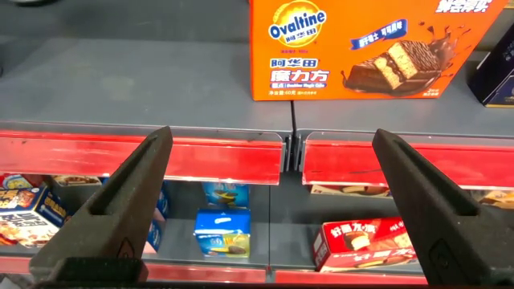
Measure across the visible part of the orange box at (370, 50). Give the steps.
Physical span ≈ 18.9 cm
Opposite edges: (251, 50), (472, 50)
Apparent span = 472 - 251 = 221 px
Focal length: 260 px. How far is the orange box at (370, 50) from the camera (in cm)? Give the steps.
Depth = focal length × physical span / apparent span = 260 × 18.9 / 221 = 22.2 cm
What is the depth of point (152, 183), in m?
0.098
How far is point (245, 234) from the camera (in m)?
0.467
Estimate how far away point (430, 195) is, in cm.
8.4
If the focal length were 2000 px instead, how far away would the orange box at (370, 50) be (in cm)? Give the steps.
Depth = focal length × physical span / apparent span = 2000 × 18.9 / 221 = 171.0 cm
